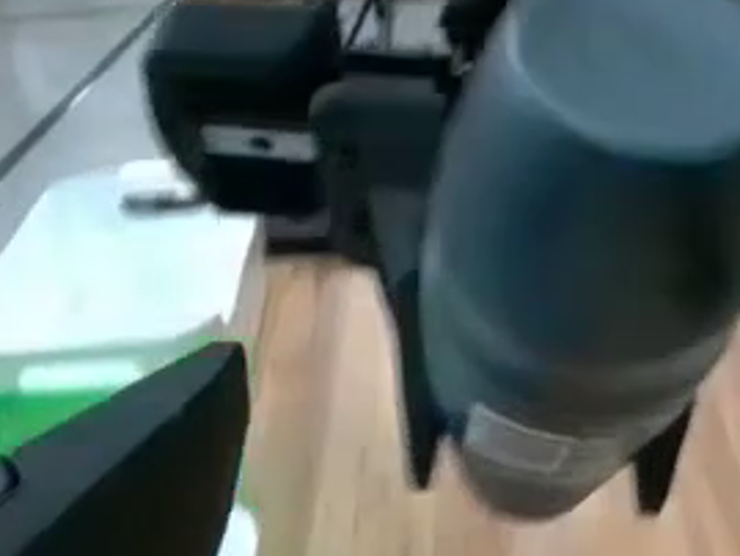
the spot at pixel [125, 108] depth estimate: 348.6 centimeters
nearer of the spot at pixel [447, 540] and the spot at pixel [89, 139]: the spot at pixel [447, 540]
the spot at pixel [251, 81] depth (from camera): 19.4 centimeters
the spot at pixel [408, 83] distance to camera: 18.8 centimeters
farther from viewpoint the spot at pixel [155, 353] vs the spot at pixel [202, 31]: the spot at pixel [155, 353]
